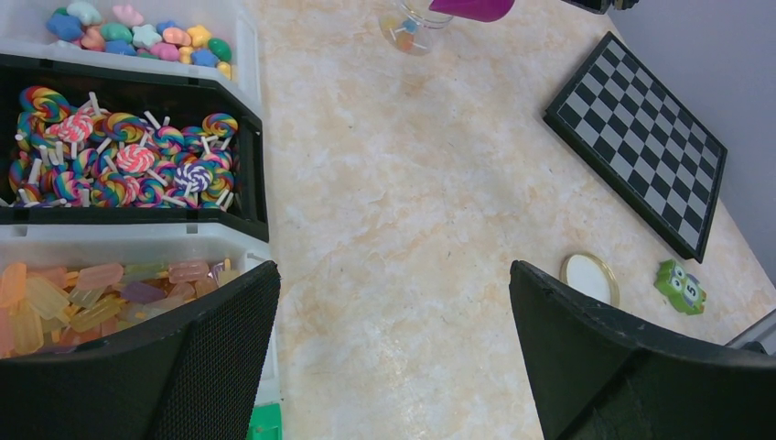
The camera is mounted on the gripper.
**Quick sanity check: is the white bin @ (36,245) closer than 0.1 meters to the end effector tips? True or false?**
False

